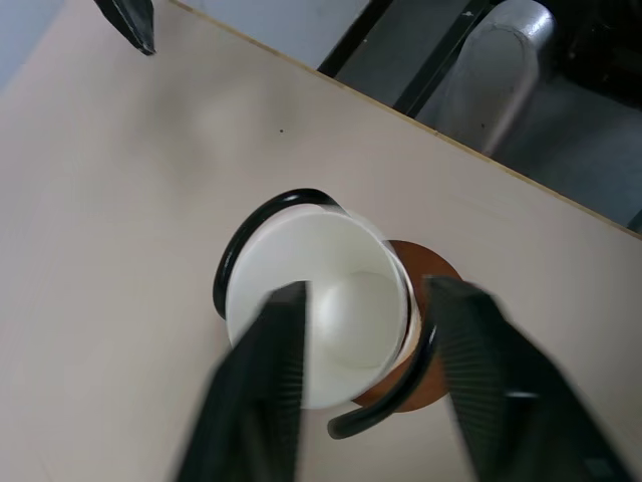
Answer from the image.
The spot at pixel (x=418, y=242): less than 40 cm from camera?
yes
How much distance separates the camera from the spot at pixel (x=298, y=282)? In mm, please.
97 mm
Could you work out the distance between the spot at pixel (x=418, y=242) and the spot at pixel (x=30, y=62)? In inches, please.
19 in
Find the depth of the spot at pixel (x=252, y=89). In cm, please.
33 cm
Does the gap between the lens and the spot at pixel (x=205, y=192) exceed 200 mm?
yes
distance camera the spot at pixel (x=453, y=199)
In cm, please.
25 cm
